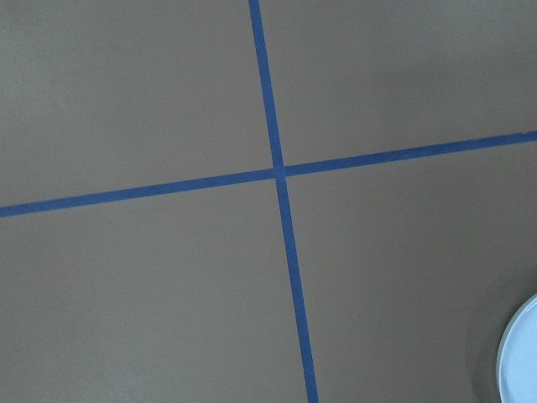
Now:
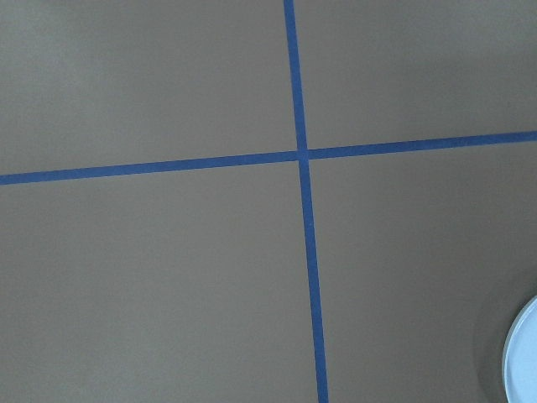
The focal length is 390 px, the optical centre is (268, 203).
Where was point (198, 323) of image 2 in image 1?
[190, 316]
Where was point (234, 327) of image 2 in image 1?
[229, 316]
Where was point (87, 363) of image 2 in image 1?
[74, 368]
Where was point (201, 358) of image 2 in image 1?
[196, 352]
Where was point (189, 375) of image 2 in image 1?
[184, 371]
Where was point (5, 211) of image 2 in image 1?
out of view
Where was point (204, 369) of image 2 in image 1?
[200, 364]
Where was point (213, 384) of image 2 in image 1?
[211, 379]
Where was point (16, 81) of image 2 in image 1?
out of view
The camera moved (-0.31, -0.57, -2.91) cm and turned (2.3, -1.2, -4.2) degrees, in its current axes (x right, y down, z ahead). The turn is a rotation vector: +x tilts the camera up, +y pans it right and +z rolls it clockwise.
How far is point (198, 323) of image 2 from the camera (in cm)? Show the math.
Same point in image 1: (190, 316)
Lens distortion: small
With the camera's turn undone = (190, 316) rotated by (-2.3, 1.2, 4.2) degrees = (189, 327)
Shift in x = 189 − 198 = -9 px, too small to triangulate
Depth by eye ≈ 38.1 cm
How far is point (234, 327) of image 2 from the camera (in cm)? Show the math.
Same point in image 1: (229, 316)
Lens distortion: small
With the camera's turn undone = (229, 316) rotated by (-2.3, 1.2, 4.2) degrees = (228, 330)
Shift in x = 228 − 234 = -6 px, too small to triangulate
Depth by eye ≈ 38.0 cm
